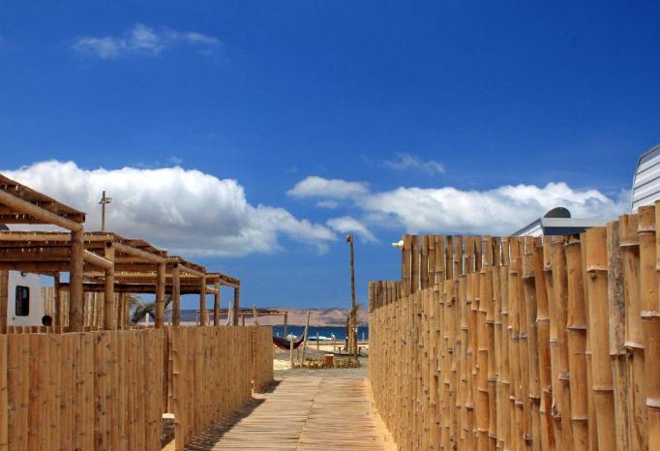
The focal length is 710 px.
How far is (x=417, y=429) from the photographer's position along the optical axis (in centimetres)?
527

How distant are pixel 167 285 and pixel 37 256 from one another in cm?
628

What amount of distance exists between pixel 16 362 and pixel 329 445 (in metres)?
4.47

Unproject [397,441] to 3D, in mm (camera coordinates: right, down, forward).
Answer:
(678, 2184, 7131)

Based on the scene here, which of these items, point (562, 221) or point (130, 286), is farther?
point (130, 286)

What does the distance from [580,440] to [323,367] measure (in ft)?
61.8

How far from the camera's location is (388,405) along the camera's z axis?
28.1 ft

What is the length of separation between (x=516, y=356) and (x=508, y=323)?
0.50ft

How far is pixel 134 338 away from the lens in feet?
18.9

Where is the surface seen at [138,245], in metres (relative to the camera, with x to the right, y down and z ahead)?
(-2.54, 0.27, 9.40)

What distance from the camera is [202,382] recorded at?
8.44 meters

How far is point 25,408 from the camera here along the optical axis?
3.82 meters

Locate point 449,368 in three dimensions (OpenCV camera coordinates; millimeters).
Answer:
(651, 780, 3880)

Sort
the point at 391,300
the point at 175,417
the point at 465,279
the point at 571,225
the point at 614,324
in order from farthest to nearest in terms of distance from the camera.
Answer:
1. the point at 391,300
2. the point at 571,225
3. the point at 175,417
4. the point at 465,279
5. the point at 614,324

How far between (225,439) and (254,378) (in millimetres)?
5595

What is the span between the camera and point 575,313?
205cm

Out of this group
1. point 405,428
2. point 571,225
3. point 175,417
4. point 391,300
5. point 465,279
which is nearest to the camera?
point 465,279

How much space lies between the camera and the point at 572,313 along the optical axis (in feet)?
6.76

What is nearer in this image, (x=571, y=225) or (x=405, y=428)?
(x=405, y=428)

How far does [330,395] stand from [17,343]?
9.25m

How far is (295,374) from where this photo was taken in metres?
17.9

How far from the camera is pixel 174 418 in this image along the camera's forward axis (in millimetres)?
7626
